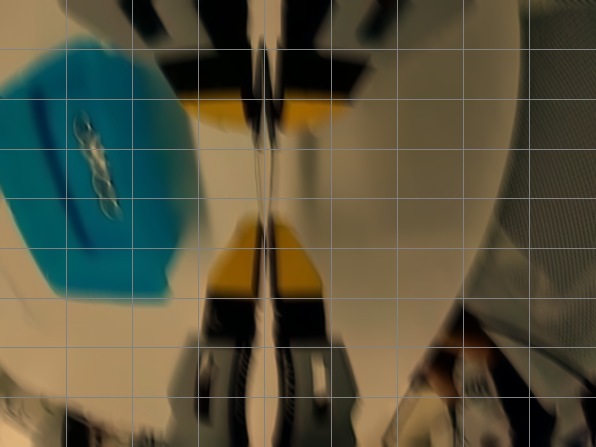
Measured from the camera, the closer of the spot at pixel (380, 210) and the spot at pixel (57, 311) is the spot at pixel (380, 210).
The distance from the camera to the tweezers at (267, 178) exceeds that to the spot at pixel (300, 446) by 9.8 cm.
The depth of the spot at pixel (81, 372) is 36.0 cm.
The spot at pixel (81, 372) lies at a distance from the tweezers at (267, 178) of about 51.2 cm.
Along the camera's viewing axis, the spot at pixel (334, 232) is 20.6 cm out.
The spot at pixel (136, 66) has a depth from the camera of 13.6 cm.
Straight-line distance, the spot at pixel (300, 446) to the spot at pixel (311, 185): 15.0 cm.
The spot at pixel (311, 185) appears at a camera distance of 18.7 cm.
